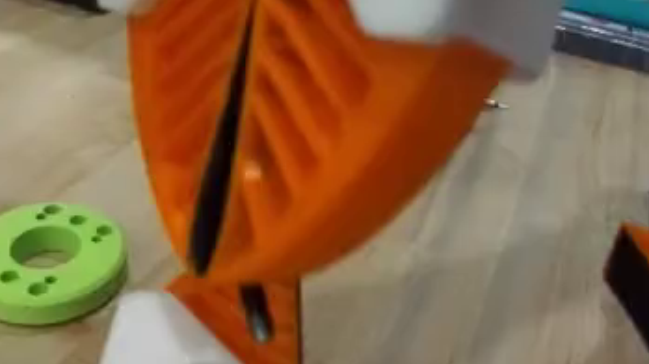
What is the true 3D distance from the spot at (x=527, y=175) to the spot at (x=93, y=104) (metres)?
Close to 0.358 m.
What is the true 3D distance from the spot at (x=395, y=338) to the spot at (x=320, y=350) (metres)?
Close to 0.045 m.
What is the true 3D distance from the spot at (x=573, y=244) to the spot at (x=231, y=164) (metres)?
Close to 0.399 m.
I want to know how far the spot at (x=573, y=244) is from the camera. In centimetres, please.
Somewhere near 48.7 cm.
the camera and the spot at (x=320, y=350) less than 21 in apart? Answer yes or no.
Yes.
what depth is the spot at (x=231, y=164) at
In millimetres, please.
144 mm from the camera.
